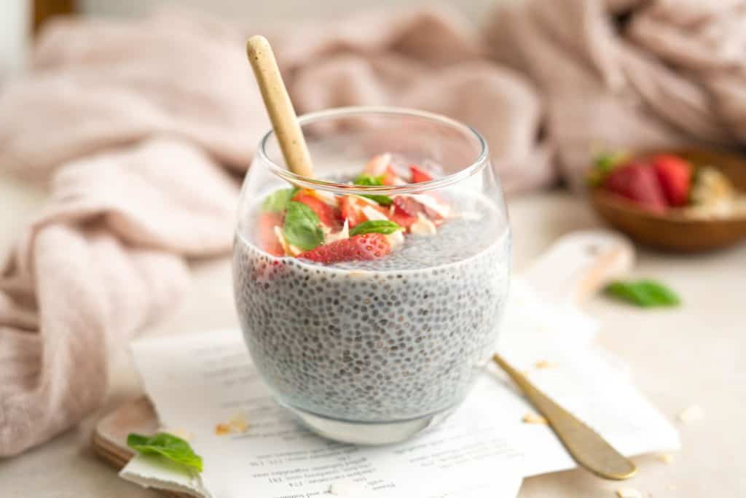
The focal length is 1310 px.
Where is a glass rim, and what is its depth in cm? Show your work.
Position in the image: (377, 189)
Endpoints: (256, 153), (487, 151)
Size in pixels = √((487 − 256)² + (153 − 151)²) = 231 px
True size ≈ 7.4 cm
Distance from the camera = focal length × true size ÷ size in pixels = 1310 × 7.4 ÷ 231 = 42.0 cm
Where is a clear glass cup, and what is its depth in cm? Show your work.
Position in the image: (389, 302)
Endpoints: (344, 439), (412, 111)
Size in pixels = √((412 − 344)² + (439 − 111)²) = 335 px
True size ≈ 10.8 cm
Distance from the camera = focal length × true size ÷ size in pixels = 1310 × 10.8 ÷ 335 = 42.2 cm
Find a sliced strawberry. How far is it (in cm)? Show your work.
Position in the image: (350, 249)
Endpoints: (299, 257), (390, 244)
Size in pixels = √((390 − 299)² + (257 − 244)²) = 92 px
True size ≈ 2.9 cm
Distance from the camera = focal length × true size ÷ size in pixels = 1310 × 2.9 ÷ 92 = 41.3 cm
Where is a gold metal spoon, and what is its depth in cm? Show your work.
Position in the image: (574, 432)
Endpoints: (492, 356), (625, 478)
Size in pixels = √((625 − 492)² + (478 − 356)²) = 180 px
True size ≈ 6.1 cm
Distance from the camera = focal length × true size ÷ size in pixels = 1310 × 6.1 ÷ 180 = 44.4 cm
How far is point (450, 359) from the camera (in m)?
0.423
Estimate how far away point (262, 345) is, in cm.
43.0
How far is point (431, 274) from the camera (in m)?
0.406
